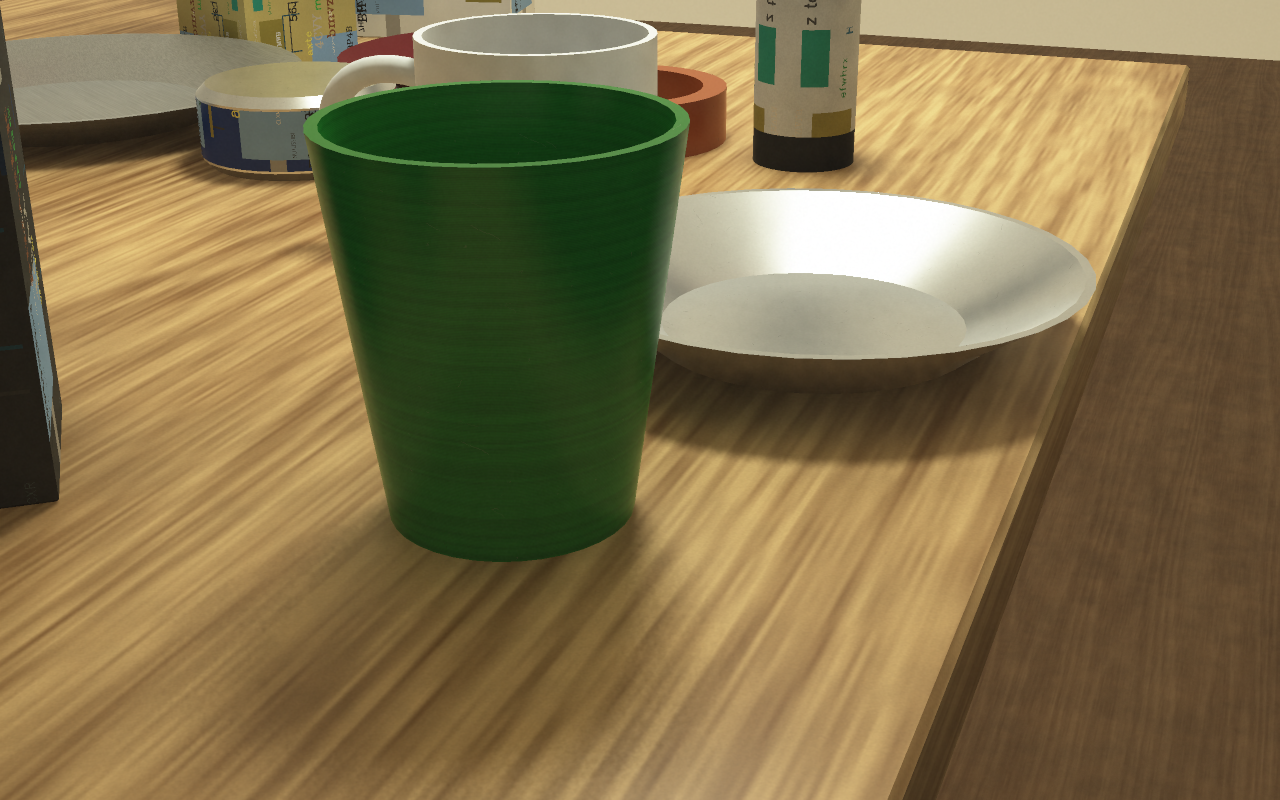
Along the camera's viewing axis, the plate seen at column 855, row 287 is 529 mm out.
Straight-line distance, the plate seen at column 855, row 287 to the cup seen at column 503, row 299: 222 mm.
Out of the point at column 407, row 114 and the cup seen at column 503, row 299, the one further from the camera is the point at column 407, row 114.
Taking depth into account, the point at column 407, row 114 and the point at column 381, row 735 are 155 mm apart.
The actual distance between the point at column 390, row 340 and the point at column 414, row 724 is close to 84 mm.
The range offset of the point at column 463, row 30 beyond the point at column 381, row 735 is 287 mm.
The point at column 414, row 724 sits 305 mm from the camera.
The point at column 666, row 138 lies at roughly 338 mm from the camera.
